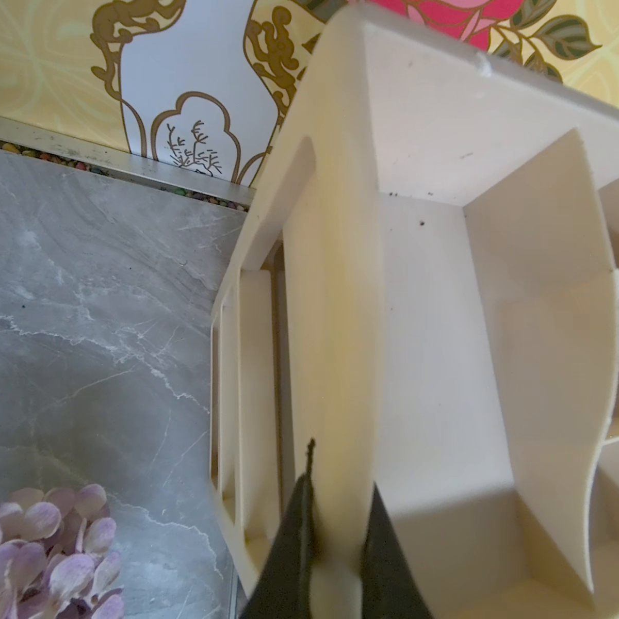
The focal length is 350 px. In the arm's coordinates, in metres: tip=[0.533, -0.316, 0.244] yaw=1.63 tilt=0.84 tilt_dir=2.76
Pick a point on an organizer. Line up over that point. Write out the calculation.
Organizer: pixel (495, 310)
Where the gripper would land: (257, 457)
Offset right in the image ~ 0.112 m
Offset up in the image ~ 0.067 m
Image right, in the arm's axes = (cos(yaw), sin(yaw)) = (cos(1.63), sin(1.63)) = (-0.059, 0.998)
Image up, in the arm's axes = (-sin(yaw), cos(yaw)) = (-0.998, -0.059)
Move = offset right * image right + offset up * image up = 0.112 * (-0.059, 0.998) + 0.067 * (-0.998, -0.059) = (-0.073, 0.108) m
Target = tip + move = (0.533, -0.316) + (-0.073, 0.108) = (0.460, -0.208) m
Distance to move = sqrt((-0.073)**2 + 0.108**2) = 0.130 m
Lined up before moving (within 0.02 m)? 0.130 >= 0.02, so no
